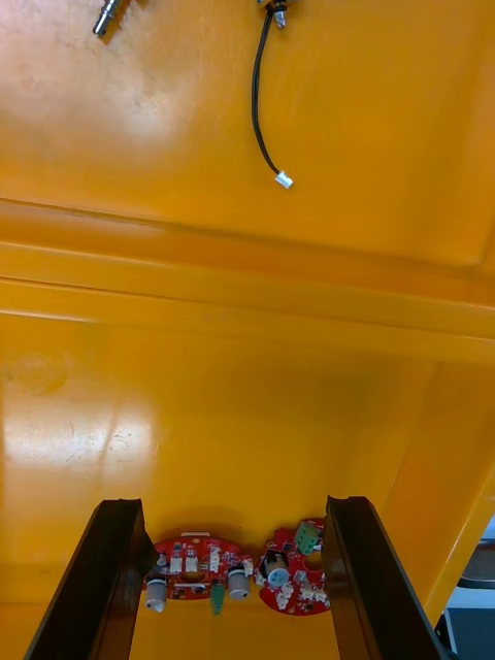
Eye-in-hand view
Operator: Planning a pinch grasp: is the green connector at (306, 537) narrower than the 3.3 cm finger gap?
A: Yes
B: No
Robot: A: Yes
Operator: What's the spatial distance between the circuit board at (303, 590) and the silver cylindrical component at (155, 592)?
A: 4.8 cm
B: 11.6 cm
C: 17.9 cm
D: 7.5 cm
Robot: B: 11.6 cm
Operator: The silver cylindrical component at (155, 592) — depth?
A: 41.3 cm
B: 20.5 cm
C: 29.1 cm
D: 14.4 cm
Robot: C: 29.1 cm
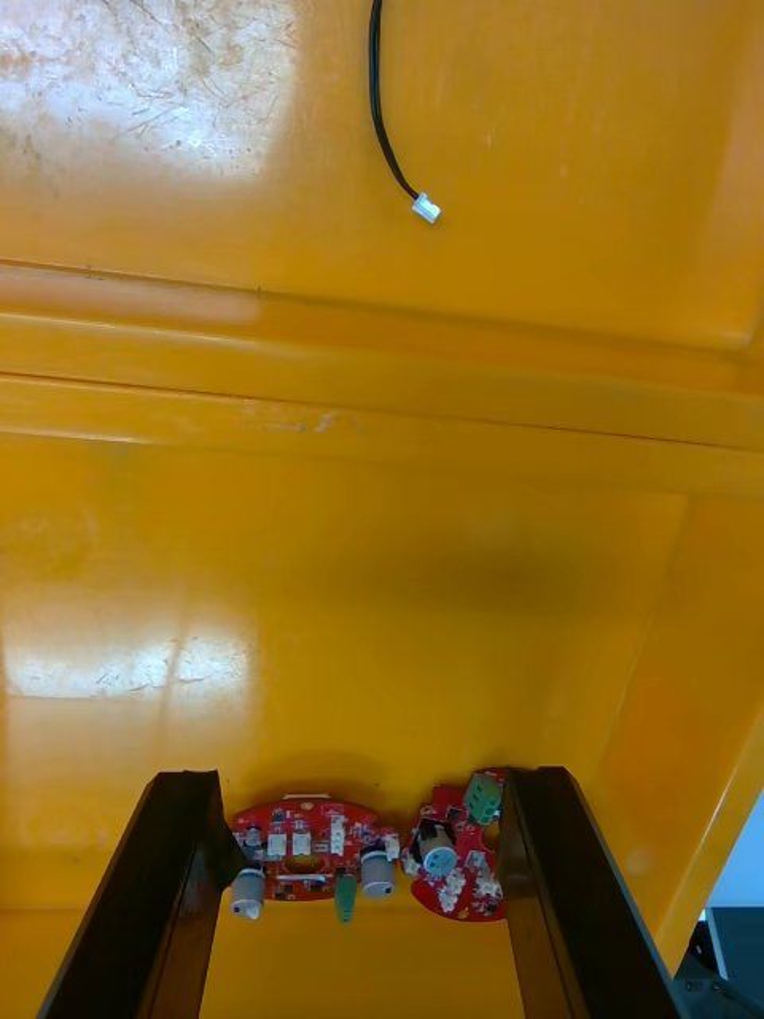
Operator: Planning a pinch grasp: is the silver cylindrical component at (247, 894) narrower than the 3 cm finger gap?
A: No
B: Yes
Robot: B: Yes
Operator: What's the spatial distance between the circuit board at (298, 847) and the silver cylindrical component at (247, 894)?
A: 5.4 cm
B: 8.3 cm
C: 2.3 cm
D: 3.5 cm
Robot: D: 3.5 cm
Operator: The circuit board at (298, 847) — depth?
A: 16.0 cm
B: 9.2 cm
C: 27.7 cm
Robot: C: 27.7 cm
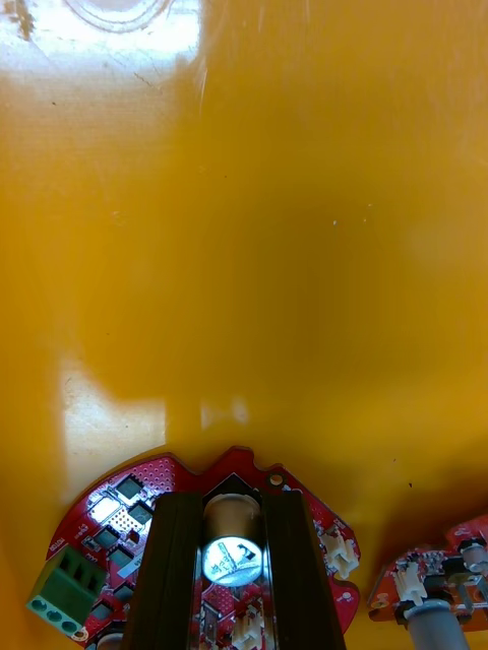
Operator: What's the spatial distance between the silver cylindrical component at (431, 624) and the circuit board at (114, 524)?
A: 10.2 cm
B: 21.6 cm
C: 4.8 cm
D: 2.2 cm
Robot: A: 10.2 cm
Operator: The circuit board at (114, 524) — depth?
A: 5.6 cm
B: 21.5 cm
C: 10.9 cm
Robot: C: 10.9 cm
